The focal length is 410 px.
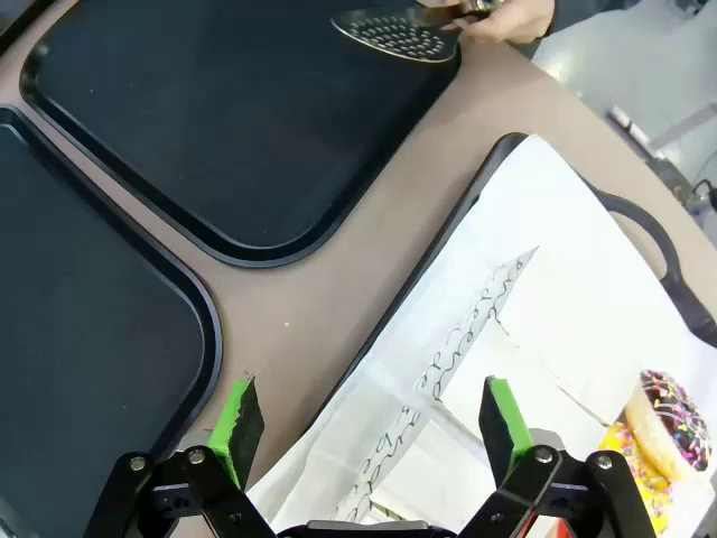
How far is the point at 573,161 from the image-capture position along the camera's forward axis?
0.291 meters

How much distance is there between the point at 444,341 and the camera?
0.235 m

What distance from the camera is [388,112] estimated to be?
0.277 metres

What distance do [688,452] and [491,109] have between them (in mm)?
295

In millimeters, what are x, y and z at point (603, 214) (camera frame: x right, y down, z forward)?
(183, -47, 265)

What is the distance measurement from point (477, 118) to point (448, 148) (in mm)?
40

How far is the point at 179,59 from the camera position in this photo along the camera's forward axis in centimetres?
26.8

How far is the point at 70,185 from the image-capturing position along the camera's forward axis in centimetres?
24.2

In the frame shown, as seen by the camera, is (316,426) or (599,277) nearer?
(316,426)

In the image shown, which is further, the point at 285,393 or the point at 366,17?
the point at 366,17

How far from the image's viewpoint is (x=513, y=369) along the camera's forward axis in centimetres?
20.7

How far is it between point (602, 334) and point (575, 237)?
2.85 inches

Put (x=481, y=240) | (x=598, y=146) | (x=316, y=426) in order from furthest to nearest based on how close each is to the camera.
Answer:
(x=598, y=146) → (x=481, y=240) → (x=316, y=426)

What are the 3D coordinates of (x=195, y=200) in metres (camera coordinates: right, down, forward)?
(-0.109, -0.051, 0.251)

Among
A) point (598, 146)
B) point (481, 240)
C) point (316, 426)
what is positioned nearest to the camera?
point (316, 426)

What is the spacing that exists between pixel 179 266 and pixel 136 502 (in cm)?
19.0

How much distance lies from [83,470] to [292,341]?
0.179 m

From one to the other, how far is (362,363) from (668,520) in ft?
0.817

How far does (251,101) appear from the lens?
26.7 centimetres

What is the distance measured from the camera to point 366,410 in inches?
8.51

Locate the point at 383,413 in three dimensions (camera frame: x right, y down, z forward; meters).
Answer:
(0.014, 0.076, 0.218)

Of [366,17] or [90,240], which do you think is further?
[366,17]

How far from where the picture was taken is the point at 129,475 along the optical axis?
80mm
